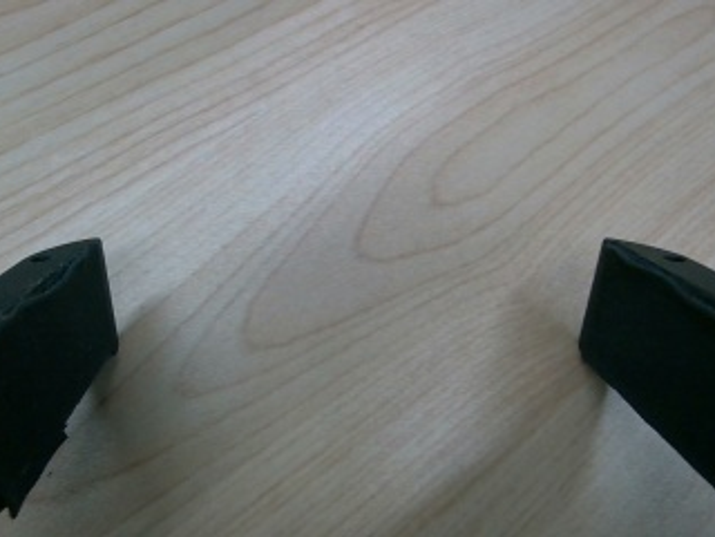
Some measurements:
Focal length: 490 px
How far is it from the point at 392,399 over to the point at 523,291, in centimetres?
The Euclidean distance from the point at 392,399 to the point at 523,291 measures 3.7cm.
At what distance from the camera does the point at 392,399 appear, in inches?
Along the camera's viewing axis, the point at 392,399 is 3.8in out.
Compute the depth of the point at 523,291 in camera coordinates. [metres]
The point at 523,291 is at a depth of 0.107m.
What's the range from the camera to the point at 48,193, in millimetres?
From where the picture was taken, the point at 48,193 is about 106mm away.
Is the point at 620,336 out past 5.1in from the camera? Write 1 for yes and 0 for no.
0
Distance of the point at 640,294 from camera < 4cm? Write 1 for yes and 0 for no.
0
